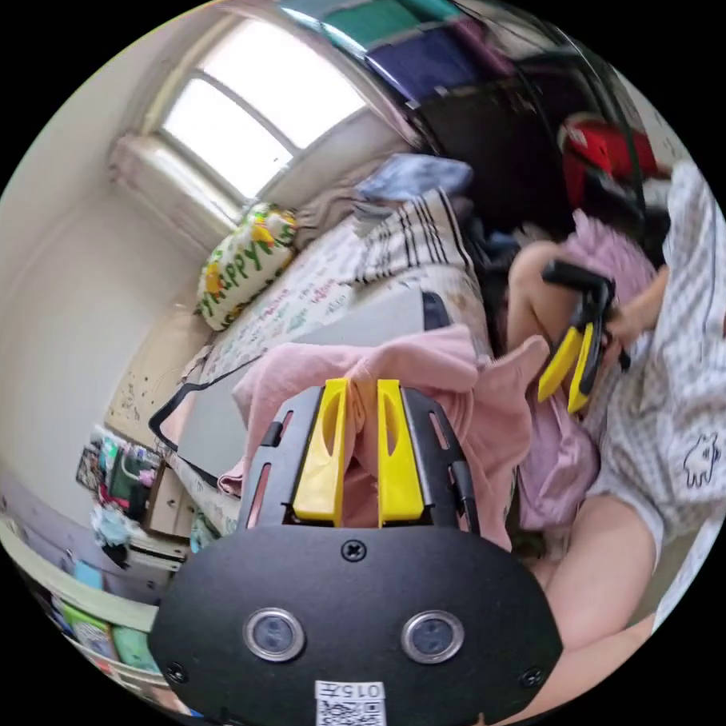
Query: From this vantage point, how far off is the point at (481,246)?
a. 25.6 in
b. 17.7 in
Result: a.
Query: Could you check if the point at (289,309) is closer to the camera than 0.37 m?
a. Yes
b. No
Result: b.
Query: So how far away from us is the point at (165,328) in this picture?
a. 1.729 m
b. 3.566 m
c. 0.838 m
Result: a.
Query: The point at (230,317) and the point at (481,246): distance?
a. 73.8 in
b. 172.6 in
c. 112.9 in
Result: a.
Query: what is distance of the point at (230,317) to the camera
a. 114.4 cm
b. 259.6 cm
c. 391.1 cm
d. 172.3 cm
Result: d.
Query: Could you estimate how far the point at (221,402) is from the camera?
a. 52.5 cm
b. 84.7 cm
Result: b.
